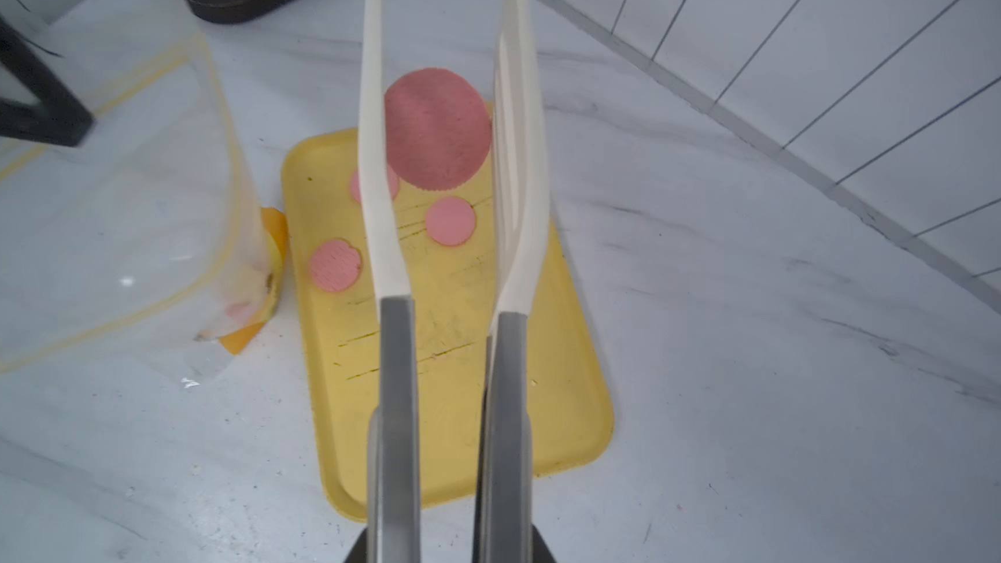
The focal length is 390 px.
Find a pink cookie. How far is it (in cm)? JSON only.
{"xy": [335, 260], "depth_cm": 32.5}
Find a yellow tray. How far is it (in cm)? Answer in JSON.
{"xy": [451, 272], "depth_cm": 32.7}
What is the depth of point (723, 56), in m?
0.360
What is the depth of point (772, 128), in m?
0.372
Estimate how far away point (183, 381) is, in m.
0.305
